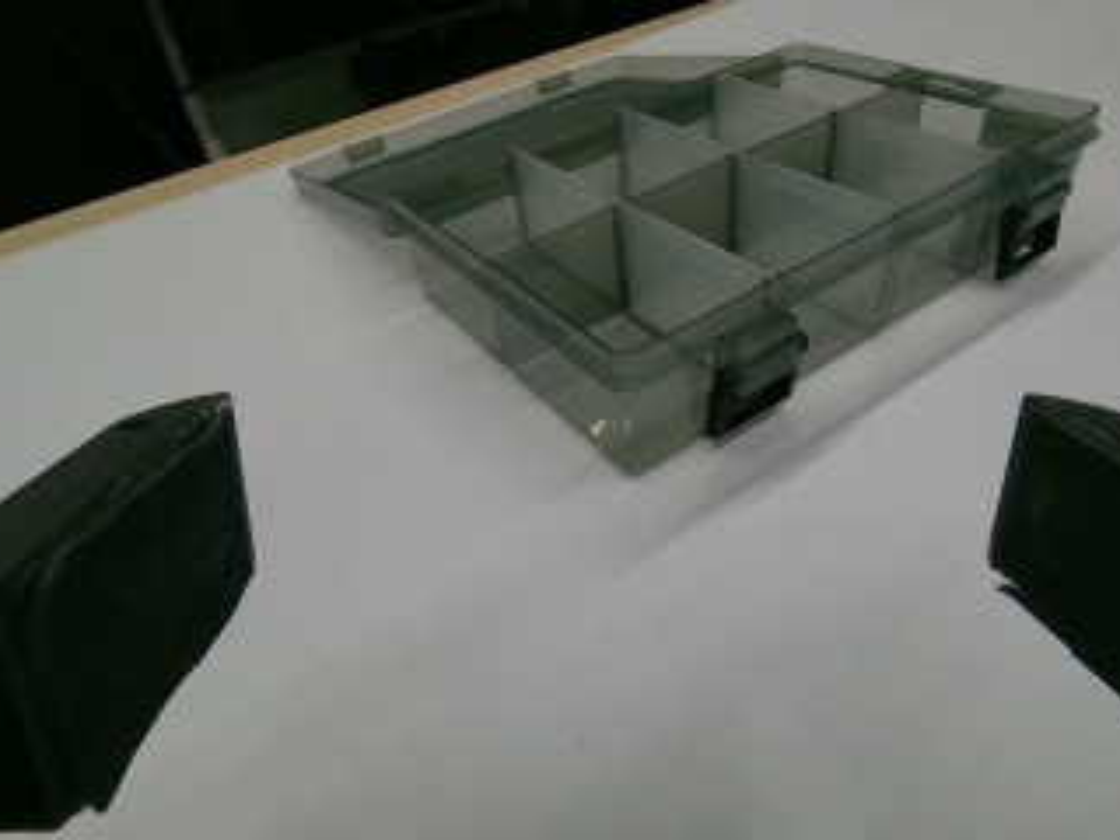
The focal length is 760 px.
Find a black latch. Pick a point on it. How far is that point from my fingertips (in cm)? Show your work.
Where the fingertips would meet: at (638, 433), depth ≈ 11.2 cm
Black latch: at (757, 355), depth ≈ 18.5 cm
Ahead = object depth - fingertip depth = 18.5 - 11.2 = 7.3 cm
Right of the fingertips ≈ 3.5 cm
Down from the fingertips ≈ -1.8 cm
Distance = √(ahead² + right² + down²) = √(7.3² + 3.5² + (-1.8)²) = 8.3 cm
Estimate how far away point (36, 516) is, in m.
0.062
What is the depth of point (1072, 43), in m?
0.395
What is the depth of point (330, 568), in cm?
18.7
